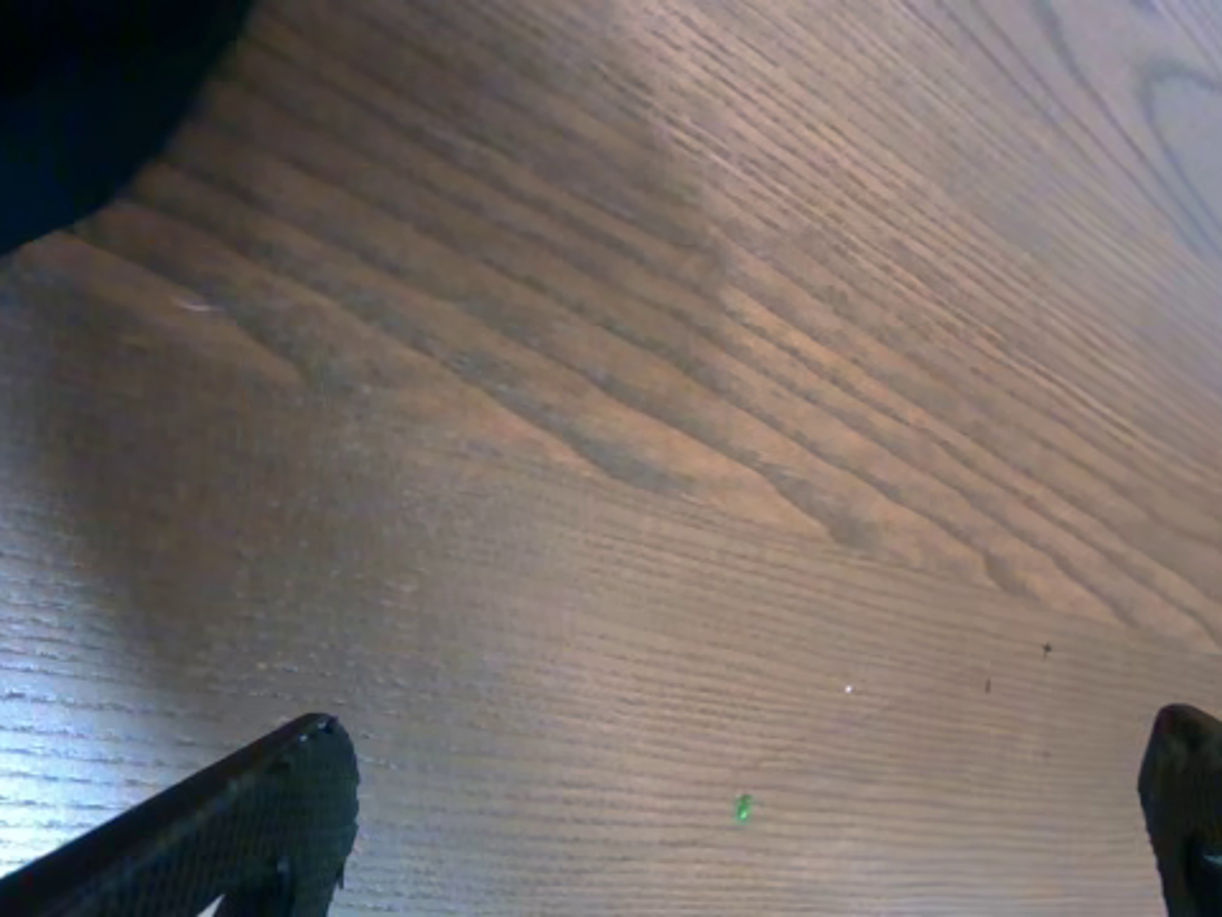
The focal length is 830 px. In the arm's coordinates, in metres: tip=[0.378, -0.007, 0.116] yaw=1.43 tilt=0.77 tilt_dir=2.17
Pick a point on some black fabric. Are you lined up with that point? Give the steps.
Black fabric: at (54, 80)
Going straight down, the gripper lands at: (419, 611)
Offset right in the image ≈ -0.070 m
Offset up in the image ≈ 0.100 m
Image right, in the arm's axes = (cos(yaw), sin(yaw)) = (cos(1.43), sin(1.43)) = (0.140, 0.990)
Image up, in the arm's axes = (-sin(yaw), cos(yaw)) = (-0.990, 0.140)
Move = offset right * image right + offset up * image up = -0.070 * (0.140, 0.990) + 0.100 * (-0.990, 0.140) = (-0.109, -0.055) m
Goal = tip + move = (0.378, -0.007) + (-0.109, -0.055) = (0.269, -0.062) m
Distance to move = sqrt((-0.109)^2 + (-0.055)^2) = 0.122 m
Lined up (within 0.02 m)? 0.122 >= 0.02, so no
